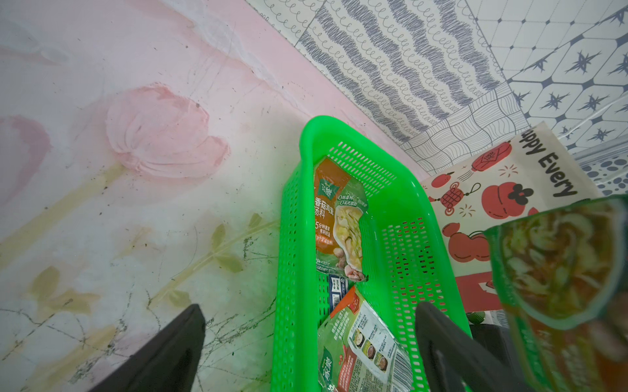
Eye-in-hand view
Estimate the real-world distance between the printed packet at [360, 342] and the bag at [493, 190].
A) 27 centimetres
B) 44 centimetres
A)
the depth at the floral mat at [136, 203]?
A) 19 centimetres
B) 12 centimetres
A)
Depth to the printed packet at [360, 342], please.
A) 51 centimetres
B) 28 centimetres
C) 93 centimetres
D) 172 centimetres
B)
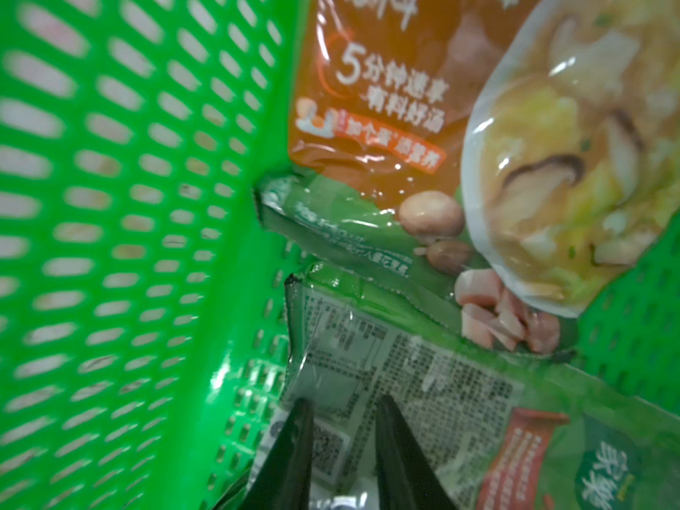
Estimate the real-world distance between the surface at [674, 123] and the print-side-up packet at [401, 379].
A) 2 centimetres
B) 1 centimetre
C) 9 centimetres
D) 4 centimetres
C)
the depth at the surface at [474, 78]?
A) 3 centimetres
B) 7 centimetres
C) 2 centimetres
B)
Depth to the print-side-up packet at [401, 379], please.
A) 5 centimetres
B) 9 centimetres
B)
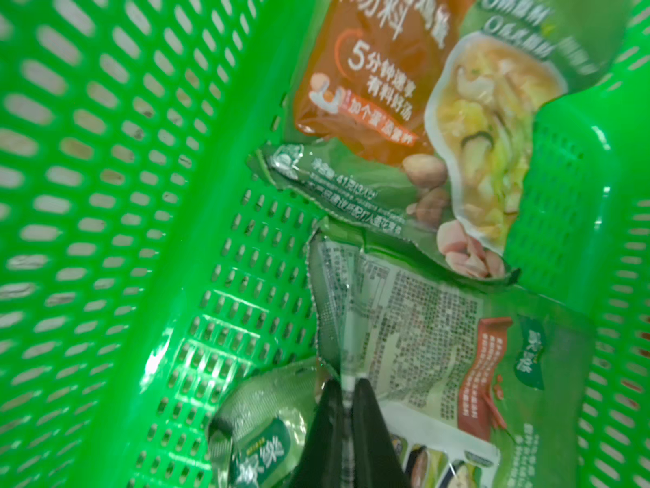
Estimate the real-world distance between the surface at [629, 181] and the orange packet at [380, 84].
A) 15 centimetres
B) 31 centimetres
A)
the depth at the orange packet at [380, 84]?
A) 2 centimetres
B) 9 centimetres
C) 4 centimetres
B)
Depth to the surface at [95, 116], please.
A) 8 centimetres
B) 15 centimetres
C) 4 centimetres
A)
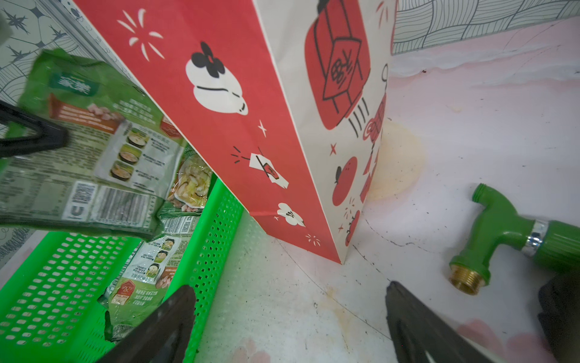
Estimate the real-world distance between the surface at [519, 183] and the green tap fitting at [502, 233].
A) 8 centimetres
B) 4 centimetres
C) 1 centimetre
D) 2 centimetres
A)
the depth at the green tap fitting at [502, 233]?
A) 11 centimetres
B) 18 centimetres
B)
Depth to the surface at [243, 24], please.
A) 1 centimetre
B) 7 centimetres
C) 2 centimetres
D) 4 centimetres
B)
